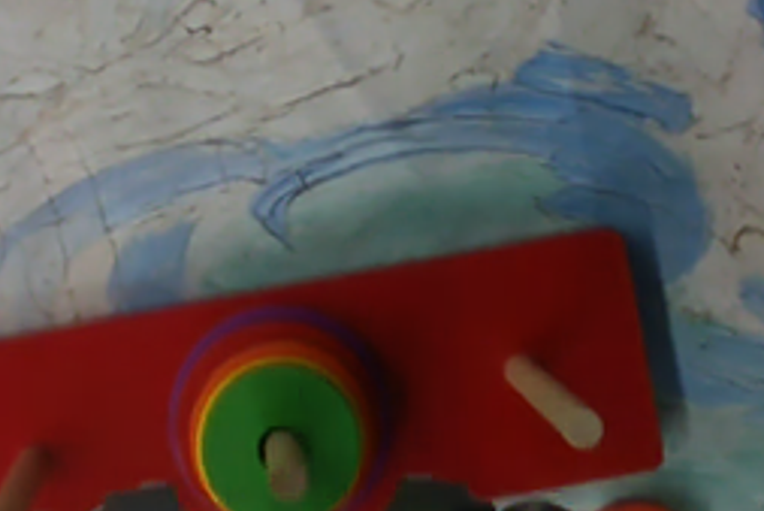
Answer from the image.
Q: How much is the width of the green disc, in centimetres? Number only.
A: 3.4
Q: how far is the green disc near (282, 397) from the red board near (61, 391) in real life
(Unit: centimetres) Number only.
A: 6.1
